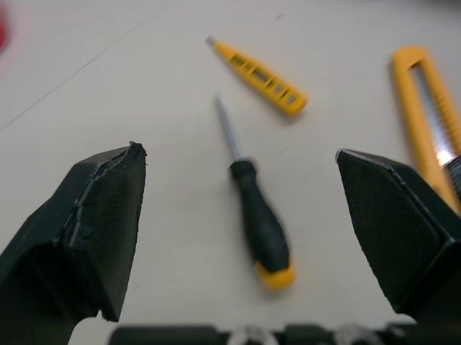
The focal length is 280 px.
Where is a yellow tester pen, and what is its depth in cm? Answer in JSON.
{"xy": [277, 90], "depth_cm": 21.9}
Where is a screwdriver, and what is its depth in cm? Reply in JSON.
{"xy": [264, 235], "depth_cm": 16.0}
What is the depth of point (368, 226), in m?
0.080
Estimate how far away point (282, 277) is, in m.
0.149
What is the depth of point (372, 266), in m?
0.080
